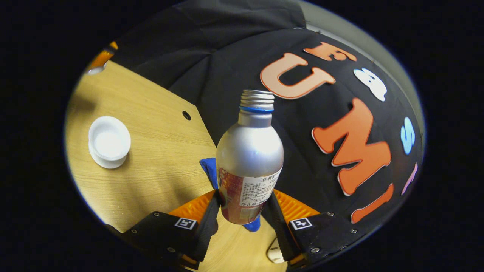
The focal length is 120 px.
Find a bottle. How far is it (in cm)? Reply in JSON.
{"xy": [249, 158], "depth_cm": 8.1}
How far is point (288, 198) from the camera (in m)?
0.110
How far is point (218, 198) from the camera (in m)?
0.125
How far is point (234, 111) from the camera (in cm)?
44.9
